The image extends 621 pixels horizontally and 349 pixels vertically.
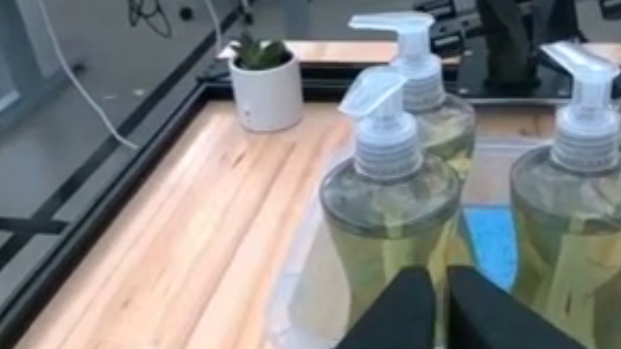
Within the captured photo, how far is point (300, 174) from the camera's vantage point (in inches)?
27.49

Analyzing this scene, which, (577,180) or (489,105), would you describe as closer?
(577,180)

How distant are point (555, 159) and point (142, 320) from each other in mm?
365

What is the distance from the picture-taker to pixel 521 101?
0.76m

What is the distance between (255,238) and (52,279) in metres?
0.17

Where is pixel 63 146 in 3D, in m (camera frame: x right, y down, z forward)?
(-0.910, -0.102, 2.680)

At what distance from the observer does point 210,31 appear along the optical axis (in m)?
3.56

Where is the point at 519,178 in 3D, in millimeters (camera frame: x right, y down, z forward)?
(92, 2, 297)

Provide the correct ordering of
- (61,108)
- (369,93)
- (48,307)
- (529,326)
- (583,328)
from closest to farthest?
(529,326) → (369,93) → (583,328) → (48,307) → (61,108)

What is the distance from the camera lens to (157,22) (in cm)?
372.6

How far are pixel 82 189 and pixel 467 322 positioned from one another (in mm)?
2445

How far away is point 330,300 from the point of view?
1.127 feet

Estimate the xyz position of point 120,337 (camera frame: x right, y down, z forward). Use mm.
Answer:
(-139, 121, 529)

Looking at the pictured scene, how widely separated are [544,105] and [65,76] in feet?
9.23

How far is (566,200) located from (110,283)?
16.39 inches

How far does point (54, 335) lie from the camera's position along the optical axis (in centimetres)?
54.0

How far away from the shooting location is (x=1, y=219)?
2302 millimetres

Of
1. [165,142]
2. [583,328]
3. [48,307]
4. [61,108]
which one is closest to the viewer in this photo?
[583,328]

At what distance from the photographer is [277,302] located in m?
0.32

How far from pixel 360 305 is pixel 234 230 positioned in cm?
32.9

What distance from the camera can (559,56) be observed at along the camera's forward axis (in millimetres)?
282

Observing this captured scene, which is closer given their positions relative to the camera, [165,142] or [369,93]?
[369,93]

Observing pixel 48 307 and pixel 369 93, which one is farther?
pixel 48 307
